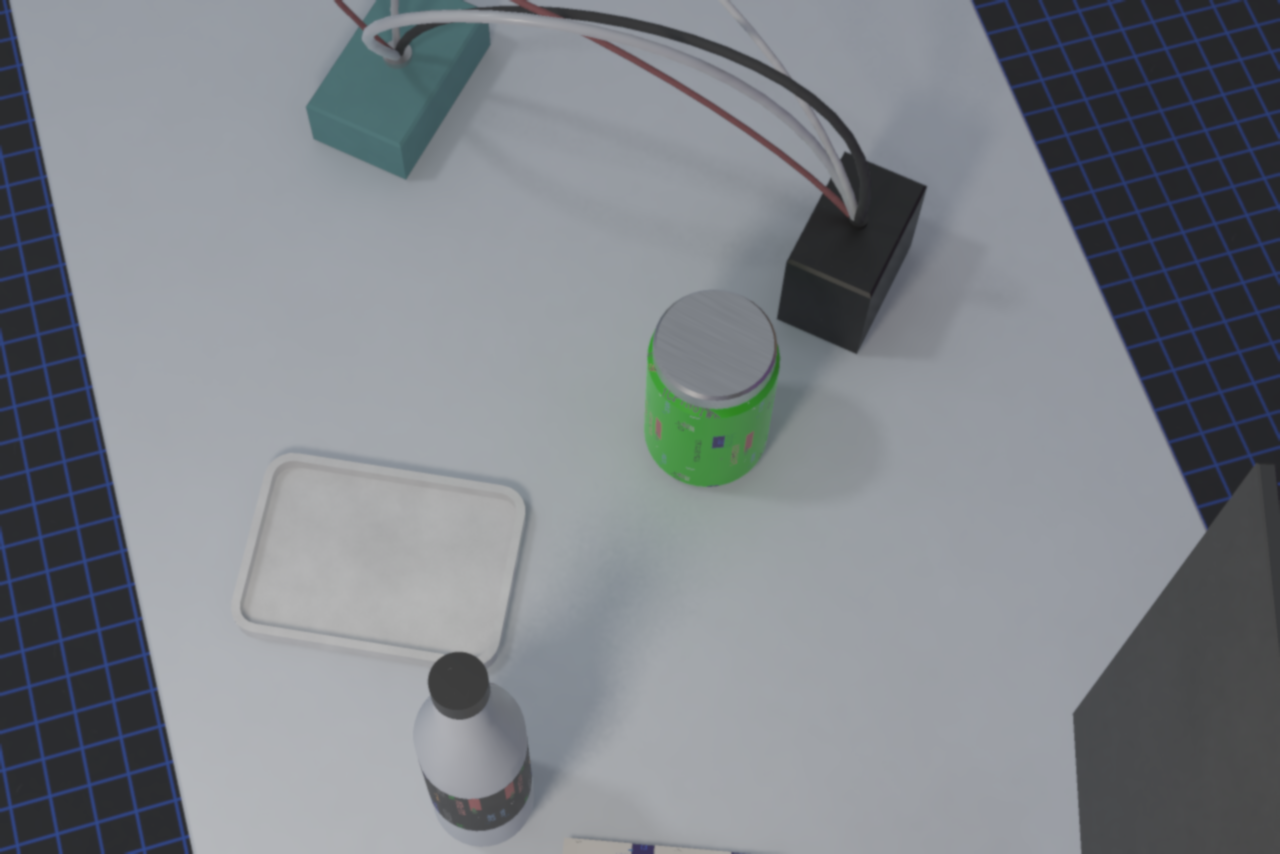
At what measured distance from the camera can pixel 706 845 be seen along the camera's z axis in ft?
3.961

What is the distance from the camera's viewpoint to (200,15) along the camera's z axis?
1.442 metres

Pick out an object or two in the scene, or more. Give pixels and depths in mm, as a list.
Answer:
- tray (379,561): 1274 mm
- jar (710,387): 1185 mm

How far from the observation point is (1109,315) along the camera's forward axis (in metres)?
1.356

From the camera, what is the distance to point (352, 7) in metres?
1.447

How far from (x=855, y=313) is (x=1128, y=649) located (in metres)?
0.335

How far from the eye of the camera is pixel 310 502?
1.289 metres

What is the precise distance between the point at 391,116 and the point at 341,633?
0.348 meters

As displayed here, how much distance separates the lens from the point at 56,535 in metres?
2.166

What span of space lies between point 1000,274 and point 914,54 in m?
0.181

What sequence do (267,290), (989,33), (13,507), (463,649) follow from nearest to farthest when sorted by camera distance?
(463,649) → (267,290) → (13,507) → (989,33)

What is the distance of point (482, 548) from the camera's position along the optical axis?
127.8cm

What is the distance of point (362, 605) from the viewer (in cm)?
126.2

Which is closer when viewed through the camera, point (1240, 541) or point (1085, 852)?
point (1240, 541)

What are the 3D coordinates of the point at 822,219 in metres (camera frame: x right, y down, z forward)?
(0.115, -0.130, 1.288)

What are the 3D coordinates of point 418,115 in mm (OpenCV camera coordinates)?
(-147, -206, 1360)

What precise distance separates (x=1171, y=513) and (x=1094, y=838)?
0.910ft

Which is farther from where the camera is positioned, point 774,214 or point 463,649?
point 774,214
